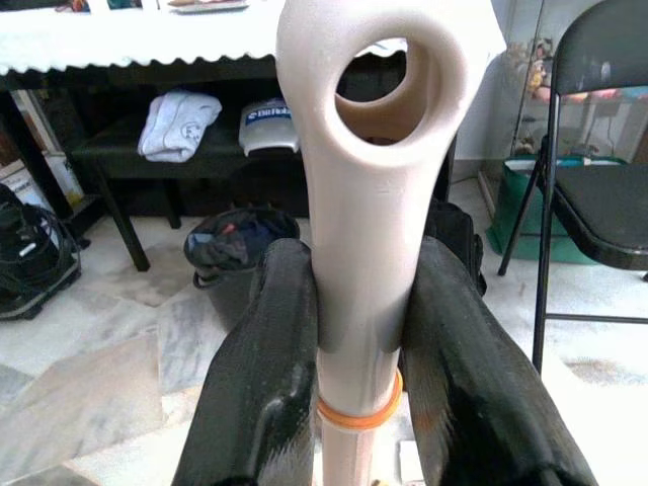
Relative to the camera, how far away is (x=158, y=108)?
3.333ft

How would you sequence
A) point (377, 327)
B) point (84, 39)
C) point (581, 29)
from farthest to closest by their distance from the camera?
point (84, 39), point (581, 29), point (377, 327)

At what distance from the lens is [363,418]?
105 mm

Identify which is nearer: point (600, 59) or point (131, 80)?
point (600, 59)

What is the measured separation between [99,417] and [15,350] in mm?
378

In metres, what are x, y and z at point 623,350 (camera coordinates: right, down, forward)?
(0.700, 0.241, 0.951)

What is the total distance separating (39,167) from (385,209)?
1.505 m

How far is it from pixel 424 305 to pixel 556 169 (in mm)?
997

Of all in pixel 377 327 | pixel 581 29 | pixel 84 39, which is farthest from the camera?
pixel 84 39

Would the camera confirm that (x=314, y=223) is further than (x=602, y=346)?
No

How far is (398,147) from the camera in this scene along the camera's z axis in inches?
2.44

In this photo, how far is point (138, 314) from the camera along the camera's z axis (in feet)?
3.785

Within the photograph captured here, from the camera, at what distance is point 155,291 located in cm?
122.2

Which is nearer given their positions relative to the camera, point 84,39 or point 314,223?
point 314,223

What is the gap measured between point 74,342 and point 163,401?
35.7cm

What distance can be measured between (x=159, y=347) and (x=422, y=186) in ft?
3.663

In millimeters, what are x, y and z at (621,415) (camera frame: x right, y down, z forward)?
(612, 346, 839)

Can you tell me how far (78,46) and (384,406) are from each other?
115.8cm

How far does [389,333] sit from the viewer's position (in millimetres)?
85

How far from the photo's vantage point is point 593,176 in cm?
87.6

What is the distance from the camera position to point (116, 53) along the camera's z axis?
3.107 feet

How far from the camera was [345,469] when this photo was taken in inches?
4.99

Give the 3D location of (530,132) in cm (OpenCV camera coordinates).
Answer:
(64.8, -36.7, 127.9)
